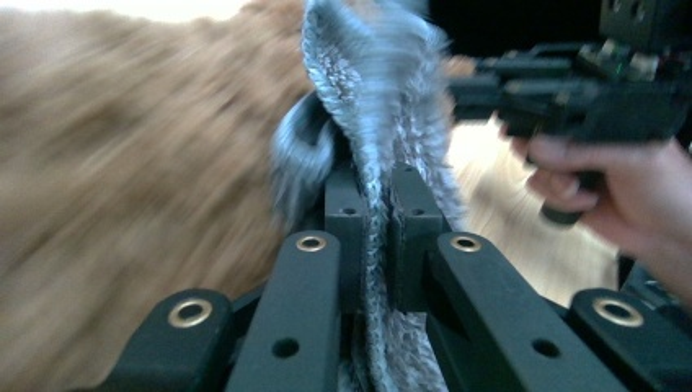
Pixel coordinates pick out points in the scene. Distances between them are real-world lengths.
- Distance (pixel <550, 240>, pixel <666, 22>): 172 mm
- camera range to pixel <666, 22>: 162 mm
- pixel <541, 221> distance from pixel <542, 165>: 120 mm
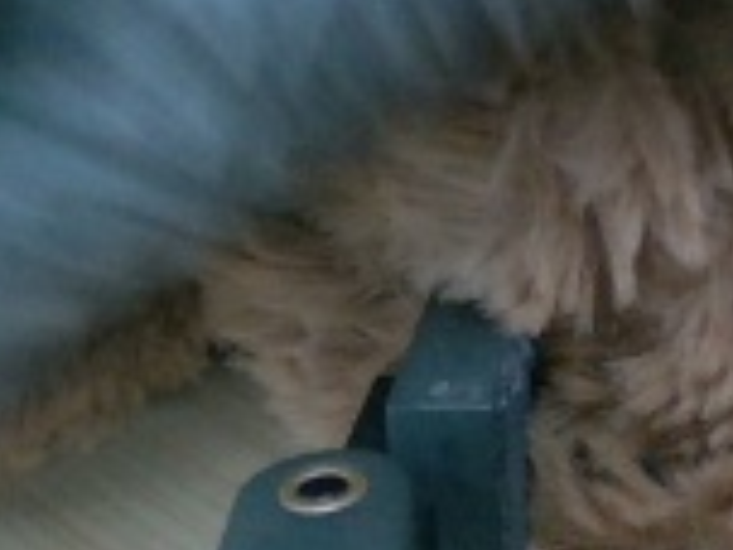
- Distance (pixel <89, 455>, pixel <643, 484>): 132 mm
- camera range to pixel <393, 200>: 85 mm
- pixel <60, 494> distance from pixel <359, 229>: 119 mm
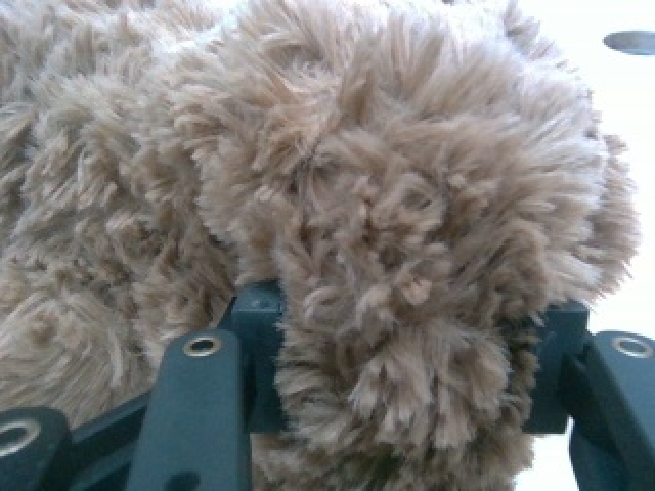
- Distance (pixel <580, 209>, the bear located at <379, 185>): 35 mm
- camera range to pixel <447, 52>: 76 mm
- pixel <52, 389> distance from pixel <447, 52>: 110 mm
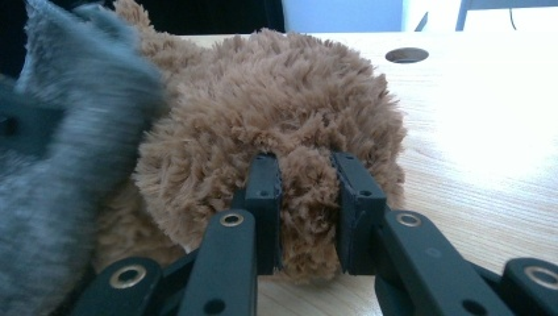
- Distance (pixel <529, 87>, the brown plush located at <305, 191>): 288 mm
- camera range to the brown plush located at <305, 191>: 88 mm
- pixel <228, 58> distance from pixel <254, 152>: 54 mm
